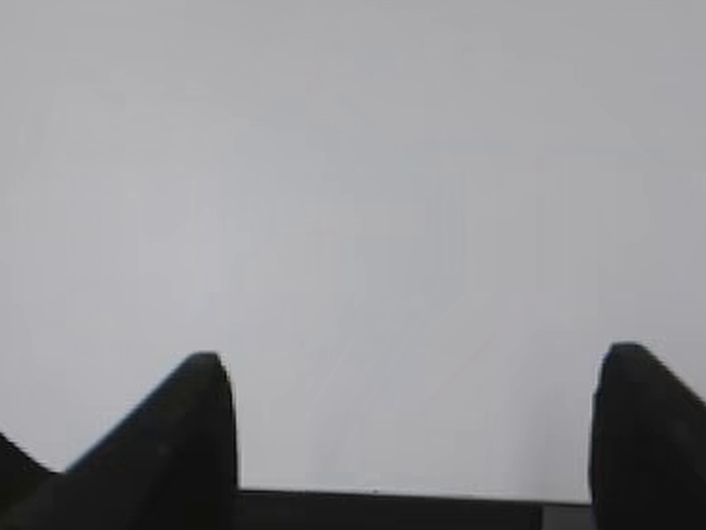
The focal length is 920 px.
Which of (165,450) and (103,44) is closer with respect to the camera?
(165,450)

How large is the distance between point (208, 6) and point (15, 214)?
0.11 metres

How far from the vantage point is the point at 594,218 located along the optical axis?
32.8 centimetres

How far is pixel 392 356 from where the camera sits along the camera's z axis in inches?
12.53

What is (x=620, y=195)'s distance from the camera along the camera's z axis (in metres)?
0.33

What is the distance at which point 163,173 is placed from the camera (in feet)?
1.14

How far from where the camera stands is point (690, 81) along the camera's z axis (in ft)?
1.12

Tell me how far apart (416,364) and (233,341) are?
0.06 metres

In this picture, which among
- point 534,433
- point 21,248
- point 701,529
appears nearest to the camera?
point 701,529

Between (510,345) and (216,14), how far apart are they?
0.572ft

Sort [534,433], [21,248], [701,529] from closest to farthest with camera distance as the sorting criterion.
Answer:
[701,529] < [534,433] < [21,248]

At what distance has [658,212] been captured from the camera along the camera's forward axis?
328 millimetres

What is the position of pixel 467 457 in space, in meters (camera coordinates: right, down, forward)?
(0.038, 0.064, 0.306)

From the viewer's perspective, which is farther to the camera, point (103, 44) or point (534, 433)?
point (103, 44)

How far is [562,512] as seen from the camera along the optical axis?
307mm

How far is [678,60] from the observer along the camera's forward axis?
34.6 centimetres

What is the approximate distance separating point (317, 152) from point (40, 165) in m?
0.10

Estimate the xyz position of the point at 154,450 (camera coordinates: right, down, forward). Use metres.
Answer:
(-0.020, 0.018, 0.094)

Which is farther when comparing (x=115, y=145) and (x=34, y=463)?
(x=115, y=145)

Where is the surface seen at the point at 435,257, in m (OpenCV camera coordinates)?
(0.030, -0.003, 0.328)

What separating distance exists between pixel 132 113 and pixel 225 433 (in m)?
0.26

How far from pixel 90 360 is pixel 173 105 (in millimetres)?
100

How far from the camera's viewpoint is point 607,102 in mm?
343
